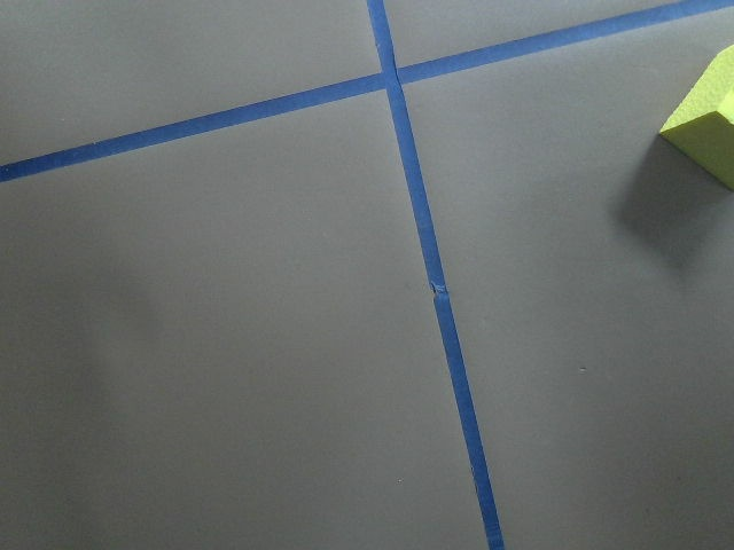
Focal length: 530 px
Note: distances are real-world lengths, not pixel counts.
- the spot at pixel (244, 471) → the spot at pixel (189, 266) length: 5.3 inches
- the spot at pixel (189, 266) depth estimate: 13.2 inches
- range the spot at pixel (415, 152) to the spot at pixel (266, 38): 4.5 inches
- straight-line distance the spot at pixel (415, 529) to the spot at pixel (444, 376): 4.0 inches
